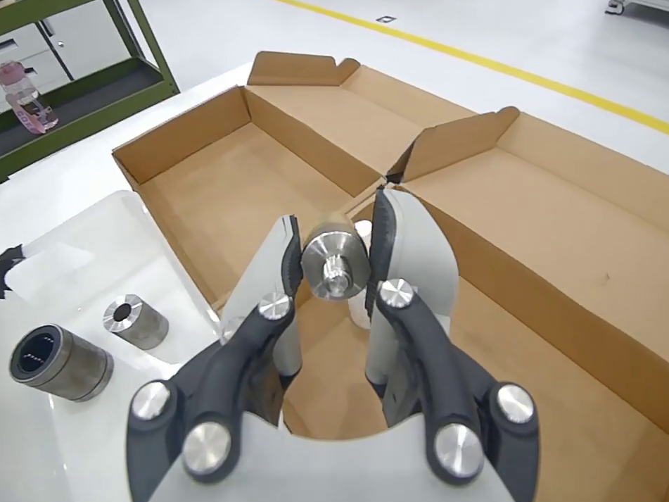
[INFO] width of the brushed steel bushing at <133, 322> in scene: 39 millimeters
[INFO] the polished steel cylinder at <330, 266> camera depth: 110 millimeters
[INFO] length estimate for the dark metal bearing at <60, 357>: 82 millimeters
[INFO] the brushed steel bushing at <133, 322> estimated length: 59 millimeters
[INFO] depth of the brushed steel bushing at <133, 322>: 303 millimeters
[INFO] measured distance the dark metal bearing at <60, 357> to the polished steel cylinder at <330, 266>: 301 millimeters
[INFO] distance camera to the dark metal bearing at <60, 357>: 270 millimeters
